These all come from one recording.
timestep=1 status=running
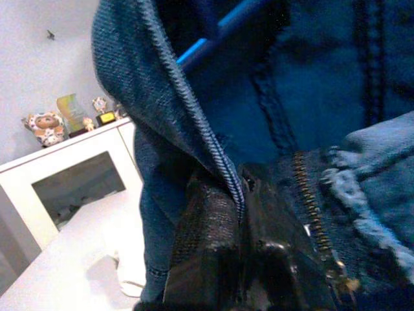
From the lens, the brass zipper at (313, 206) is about 4.6 in away.
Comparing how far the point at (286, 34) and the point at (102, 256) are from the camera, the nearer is the point at (286, 34).
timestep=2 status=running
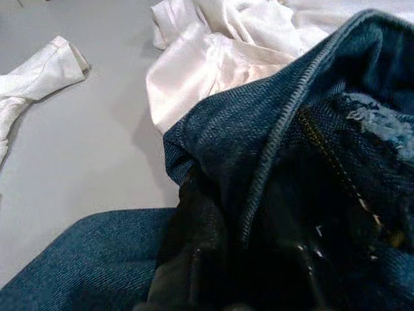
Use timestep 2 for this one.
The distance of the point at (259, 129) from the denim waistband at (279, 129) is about 0.2 in.
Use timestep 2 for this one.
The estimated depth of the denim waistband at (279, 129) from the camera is 2.5 in.
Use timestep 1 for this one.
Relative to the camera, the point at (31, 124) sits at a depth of 44.0 in.
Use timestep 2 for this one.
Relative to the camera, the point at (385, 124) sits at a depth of 2.6 in.
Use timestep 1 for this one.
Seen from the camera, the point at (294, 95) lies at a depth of 5.3 in.
